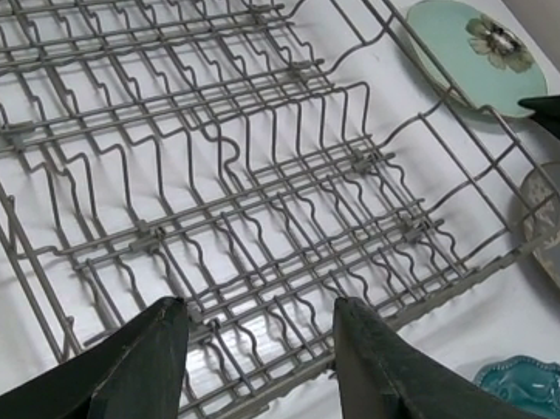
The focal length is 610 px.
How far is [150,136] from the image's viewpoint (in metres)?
0.520

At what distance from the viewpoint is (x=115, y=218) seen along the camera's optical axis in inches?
18.49

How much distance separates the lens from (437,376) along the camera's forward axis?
0.092 meters

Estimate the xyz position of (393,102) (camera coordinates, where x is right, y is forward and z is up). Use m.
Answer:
(0.125, 0.670, 0.116)

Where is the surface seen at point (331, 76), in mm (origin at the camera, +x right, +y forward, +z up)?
(56, 658, 142)

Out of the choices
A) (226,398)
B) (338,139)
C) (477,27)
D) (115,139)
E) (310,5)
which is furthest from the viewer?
(477,27)

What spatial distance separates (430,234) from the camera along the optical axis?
1.884 ft

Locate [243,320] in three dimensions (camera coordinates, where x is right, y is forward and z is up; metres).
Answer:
(-0.028, 0.457, -0.085)

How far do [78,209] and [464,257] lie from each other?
0.348 meters

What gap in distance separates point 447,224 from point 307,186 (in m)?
0.148

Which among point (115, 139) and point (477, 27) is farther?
point (477, 27)

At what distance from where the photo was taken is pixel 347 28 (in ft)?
2.345

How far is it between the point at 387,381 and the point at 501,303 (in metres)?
0.514

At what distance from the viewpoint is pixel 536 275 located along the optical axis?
1.963ft

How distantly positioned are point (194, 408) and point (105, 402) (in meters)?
0.342

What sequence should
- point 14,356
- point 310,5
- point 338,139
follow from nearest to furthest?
point 14,356, point 338,139, point 310,5

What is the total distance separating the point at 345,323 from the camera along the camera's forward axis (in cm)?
12.2

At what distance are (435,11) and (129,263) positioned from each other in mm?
548

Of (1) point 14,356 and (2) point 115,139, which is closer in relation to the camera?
(1) point 14,356

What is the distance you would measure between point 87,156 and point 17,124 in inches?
2.29

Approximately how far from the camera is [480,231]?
600mm

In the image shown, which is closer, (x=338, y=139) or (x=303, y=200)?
(x=303, y=200)

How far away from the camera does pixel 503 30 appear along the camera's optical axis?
0.803 m
